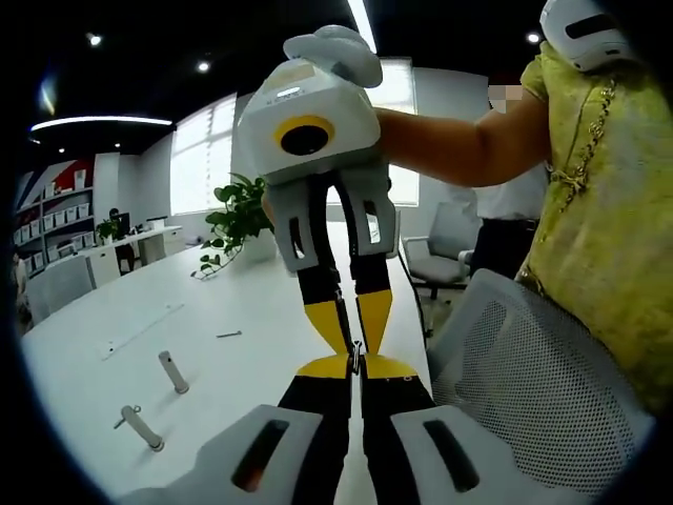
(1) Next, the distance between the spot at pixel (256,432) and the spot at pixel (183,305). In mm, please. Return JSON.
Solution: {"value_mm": 574}
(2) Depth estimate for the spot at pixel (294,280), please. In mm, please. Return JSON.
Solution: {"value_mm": 630}
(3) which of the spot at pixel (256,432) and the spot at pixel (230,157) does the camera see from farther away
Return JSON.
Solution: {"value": "spot at pixel (230,157)"}
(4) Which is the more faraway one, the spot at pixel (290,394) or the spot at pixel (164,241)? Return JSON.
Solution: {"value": "spot at pixel (164,241)"}
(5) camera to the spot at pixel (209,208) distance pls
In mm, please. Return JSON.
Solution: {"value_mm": 2790}
